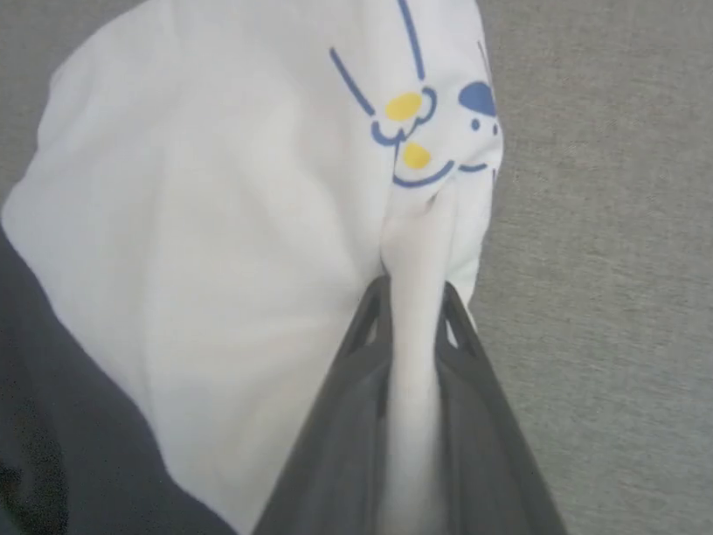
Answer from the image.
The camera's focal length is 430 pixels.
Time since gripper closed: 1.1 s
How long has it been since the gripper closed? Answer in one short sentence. It has been 1.1 s since the gripper closed.
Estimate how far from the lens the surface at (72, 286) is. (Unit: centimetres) About 16 cm.
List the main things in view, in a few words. White printed cloth, dark gripper jaws, gray surface
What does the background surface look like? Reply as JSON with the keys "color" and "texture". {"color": "gray", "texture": "fine, woven-looking"}
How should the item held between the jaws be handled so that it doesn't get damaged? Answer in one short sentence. Keep a gentle but firm grip and move it slowly so the fabric doesn't snag or tear.
